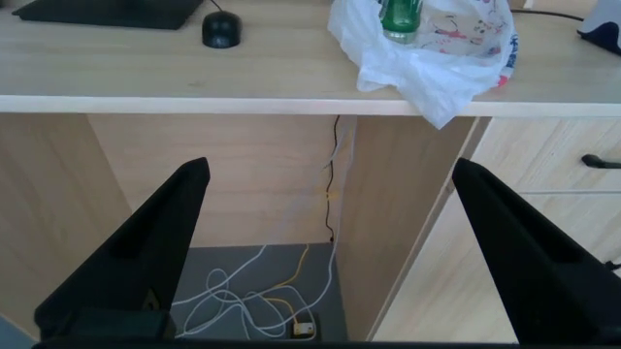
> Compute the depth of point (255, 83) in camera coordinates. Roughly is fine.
36 cm.
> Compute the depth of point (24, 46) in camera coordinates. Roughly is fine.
39 cm.
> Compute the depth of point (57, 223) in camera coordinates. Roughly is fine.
75 cm.
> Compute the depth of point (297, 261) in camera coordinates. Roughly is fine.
126 cm.
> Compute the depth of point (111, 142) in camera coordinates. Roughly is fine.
90 cm.
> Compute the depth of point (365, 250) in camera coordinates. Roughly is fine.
87 cm.
